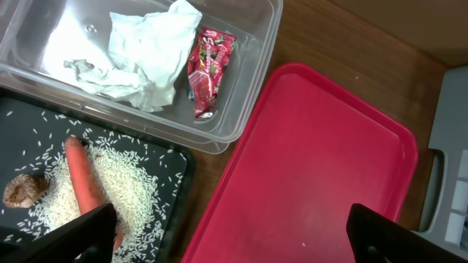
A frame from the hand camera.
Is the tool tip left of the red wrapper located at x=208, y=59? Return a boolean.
false
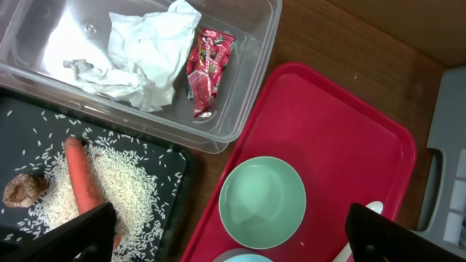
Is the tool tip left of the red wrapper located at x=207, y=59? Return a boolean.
false
